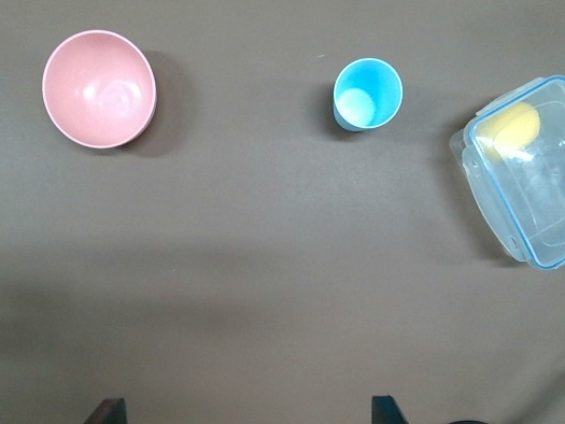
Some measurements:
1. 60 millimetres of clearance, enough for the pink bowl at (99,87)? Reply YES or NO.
NO
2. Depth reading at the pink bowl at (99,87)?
521 millimetres
